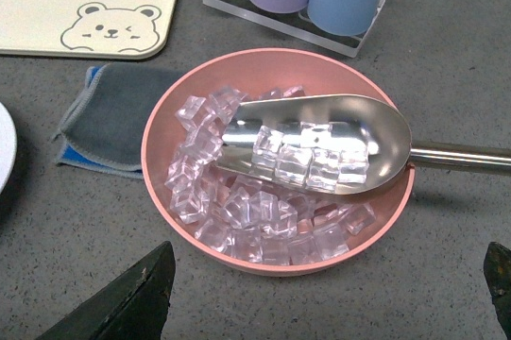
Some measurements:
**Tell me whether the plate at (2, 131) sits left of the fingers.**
yes

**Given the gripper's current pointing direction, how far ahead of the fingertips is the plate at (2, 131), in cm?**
About 23 cm.

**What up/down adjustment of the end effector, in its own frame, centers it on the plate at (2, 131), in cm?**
Down by 7 cm.

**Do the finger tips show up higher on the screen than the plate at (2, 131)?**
No.

